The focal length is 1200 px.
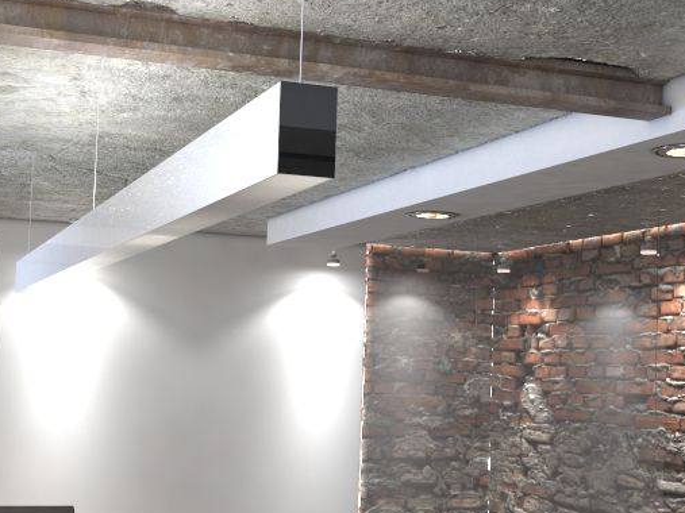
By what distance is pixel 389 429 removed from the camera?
6.82 metres

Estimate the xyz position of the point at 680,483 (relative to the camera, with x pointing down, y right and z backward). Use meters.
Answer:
(0.82, 1.22, -4.34)

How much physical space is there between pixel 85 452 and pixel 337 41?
14.6 ft

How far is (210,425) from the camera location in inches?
272

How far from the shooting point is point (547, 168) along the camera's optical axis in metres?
3.60

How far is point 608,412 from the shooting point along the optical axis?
15.7 feet

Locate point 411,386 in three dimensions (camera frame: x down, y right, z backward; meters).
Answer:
(0.72, 0.38, -6.58)

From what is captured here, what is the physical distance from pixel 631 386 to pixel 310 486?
2906 millimetres

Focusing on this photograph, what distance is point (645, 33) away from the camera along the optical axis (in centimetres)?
265

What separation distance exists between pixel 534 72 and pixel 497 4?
1.66 feet

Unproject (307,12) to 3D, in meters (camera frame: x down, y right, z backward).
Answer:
(-0.52, -0.08, -2.56)

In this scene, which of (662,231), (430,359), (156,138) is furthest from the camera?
(430,359)

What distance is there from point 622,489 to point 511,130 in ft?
5.54

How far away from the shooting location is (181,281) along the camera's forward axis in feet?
22.7

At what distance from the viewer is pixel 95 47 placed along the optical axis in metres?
2.56

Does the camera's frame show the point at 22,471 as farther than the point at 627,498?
Yes

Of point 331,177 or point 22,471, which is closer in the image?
point 331,177

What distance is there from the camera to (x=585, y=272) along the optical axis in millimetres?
5015

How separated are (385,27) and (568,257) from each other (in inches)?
106

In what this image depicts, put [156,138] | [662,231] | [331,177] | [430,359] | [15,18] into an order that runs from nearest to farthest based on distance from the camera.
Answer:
[331,177], [15,18], [156,138], [662,231], [430,359]

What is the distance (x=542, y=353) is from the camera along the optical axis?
17.4ft

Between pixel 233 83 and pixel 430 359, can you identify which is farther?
pixel 430 359

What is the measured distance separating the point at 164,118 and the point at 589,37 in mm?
1514
